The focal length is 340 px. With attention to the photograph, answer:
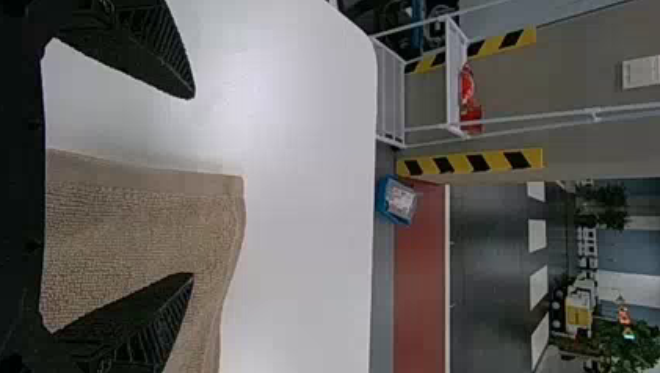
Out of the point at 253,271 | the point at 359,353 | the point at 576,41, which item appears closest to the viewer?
the point at 253,271

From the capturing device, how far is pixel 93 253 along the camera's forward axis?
18.7 centimetres

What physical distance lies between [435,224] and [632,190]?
12383mm

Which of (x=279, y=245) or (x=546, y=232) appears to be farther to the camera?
(x=546, y=232)

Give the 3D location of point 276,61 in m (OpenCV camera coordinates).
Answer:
(-0.049, -0.115, 0.313)

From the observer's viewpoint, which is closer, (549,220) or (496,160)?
(496,160)

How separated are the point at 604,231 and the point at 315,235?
14598 millimetres

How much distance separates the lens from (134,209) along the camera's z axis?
0.201 meters

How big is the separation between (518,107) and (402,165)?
693mm

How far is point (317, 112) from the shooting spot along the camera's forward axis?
35.4 cm

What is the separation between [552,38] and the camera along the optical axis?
1.630 meters

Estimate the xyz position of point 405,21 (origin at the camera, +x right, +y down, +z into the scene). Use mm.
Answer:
(506, -1116, 2273)

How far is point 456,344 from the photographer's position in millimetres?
2876

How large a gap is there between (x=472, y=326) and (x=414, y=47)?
258.4cm

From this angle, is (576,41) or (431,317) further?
(431,317)

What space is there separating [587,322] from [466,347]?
5.453m

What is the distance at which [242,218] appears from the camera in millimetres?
255

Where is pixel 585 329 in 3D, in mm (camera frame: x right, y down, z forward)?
(5164, 2903, 6815)

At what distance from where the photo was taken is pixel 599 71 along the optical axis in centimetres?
150.0

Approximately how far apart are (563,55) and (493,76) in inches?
12.36

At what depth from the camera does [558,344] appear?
6.683 m

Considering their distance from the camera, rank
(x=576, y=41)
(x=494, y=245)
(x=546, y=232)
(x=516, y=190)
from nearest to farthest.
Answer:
1. (x=576, y=41)
2. (x=494, y=245)
3. (x=516, y=190)
4. (x=546, y=232)

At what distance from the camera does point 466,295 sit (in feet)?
10.203
